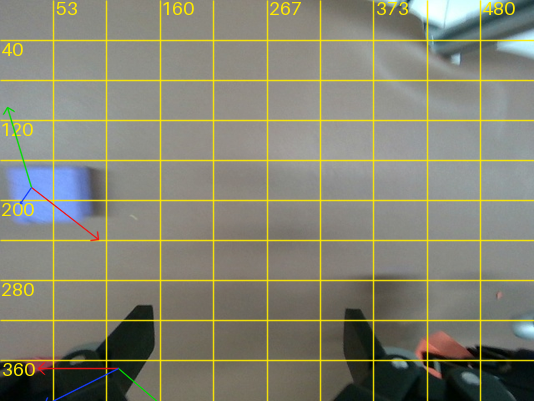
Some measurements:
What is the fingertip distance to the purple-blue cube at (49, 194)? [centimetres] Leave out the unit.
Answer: 29.5
